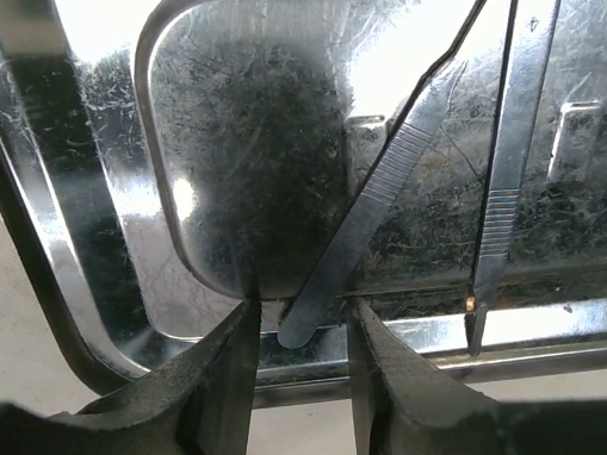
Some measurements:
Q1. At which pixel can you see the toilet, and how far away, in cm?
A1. I can't see the toilet here.

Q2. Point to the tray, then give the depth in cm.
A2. (94,8), 10.6 centimetres

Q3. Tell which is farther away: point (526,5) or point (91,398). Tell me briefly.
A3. Of point (526,5) and point (91,398), the camera is farther from point (91,398).

